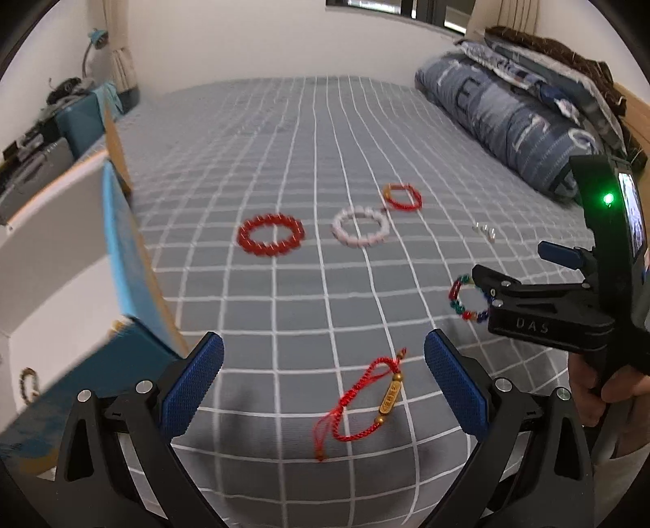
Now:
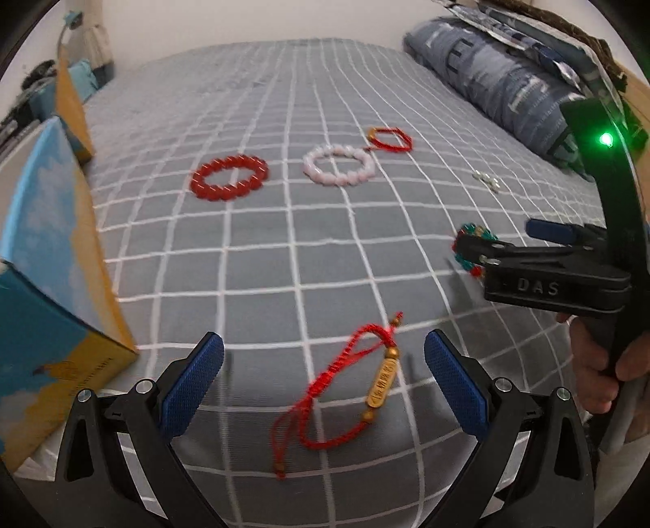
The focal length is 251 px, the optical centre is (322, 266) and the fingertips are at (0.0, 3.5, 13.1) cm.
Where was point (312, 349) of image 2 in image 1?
[342, 374]
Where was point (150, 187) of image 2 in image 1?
[200, 236]
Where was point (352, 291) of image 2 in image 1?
[370, 333]
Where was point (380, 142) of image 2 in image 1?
[394, 201]
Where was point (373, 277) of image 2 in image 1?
[386, 322]
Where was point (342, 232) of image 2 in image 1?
[363, 287]
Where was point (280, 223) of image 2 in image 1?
[316, 279]
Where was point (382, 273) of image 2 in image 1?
[392, 319]
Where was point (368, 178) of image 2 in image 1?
[384, 238]
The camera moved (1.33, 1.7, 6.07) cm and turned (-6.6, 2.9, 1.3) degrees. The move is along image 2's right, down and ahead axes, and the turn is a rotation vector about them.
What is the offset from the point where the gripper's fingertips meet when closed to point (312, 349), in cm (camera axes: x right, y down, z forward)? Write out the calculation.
Same point in image 1: (342, 374)
Lens distortion: too large to triangulate
Depth by eye ≈ 13.4 cm
Right of the camera ≈ -0.6 cm
Down from the camera ≈ 4.6 cm
From the fingertips = (right, down, depth) - fingertips = (-0.6, 4.6, 13.4) - (0.0, 3.5, 13.1) = (-0.6, 1.1, 0.3) cm
Between the fingers? maybe
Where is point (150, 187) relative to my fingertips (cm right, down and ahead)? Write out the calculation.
Same point in image 1: (200, 236)
Lens distortion: too large to triangulate
Depth by eye ≈ 20.5 cm
Right of the camera ≈ -17.8 cm
Down from the camera ≈ -8.2 cm
From the fingertips = (right, down, depth) - fingertips = (-17.8, -8.2, 20.5) - (0.0, 3.5, 13.1) = (-17.8, -11.7, 7.4) cm
Between the fingers? no
